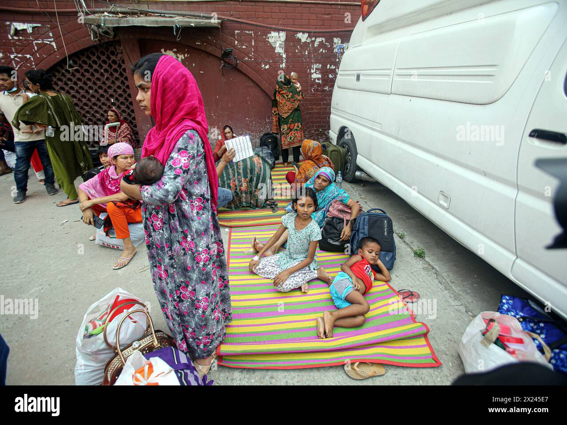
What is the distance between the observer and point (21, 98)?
15.1 ft

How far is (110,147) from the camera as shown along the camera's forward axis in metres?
3.08

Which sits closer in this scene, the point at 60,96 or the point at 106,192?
the point at 106,192

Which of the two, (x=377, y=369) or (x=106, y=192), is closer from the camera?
(x=377, y=369)

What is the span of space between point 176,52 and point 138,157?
257 centimetres

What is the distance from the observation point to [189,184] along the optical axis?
1583 millimetres

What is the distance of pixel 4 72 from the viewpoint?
14.2 feet

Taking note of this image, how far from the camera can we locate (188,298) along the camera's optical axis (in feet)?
5.78

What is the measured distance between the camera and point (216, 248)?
188cm

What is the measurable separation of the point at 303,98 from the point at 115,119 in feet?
14.1

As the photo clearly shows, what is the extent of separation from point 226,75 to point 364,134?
13.1 ft

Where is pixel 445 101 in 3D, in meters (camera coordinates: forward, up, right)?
(2.73, 1.06, 1.55)

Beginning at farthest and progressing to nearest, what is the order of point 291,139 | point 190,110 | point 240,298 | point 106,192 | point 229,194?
point 291,139 → point 229,194 → point 106,192 → point 240,298 → point 190,110

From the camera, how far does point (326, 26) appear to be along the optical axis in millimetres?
6651

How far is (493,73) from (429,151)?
0.88 metres

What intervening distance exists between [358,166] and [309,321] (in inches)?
141

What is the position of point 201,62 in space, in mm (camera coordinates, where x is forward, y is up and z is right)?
(6536, 3453, -1885)

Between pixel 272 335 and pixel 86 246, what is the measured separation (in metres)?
2.76

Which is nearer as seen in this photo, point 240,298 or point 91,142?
point 240,298

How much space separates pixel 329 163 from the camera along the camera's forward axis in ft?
14.7

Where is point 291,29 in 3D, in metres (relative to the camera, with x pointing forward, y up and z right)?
(6.52, 4.20, 0.17)

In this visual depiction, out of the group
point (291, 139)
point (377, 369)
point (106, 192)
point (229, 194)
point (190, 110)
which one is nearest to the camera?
point (190, 110)

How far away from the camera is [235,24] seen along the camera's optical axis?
6308 mm
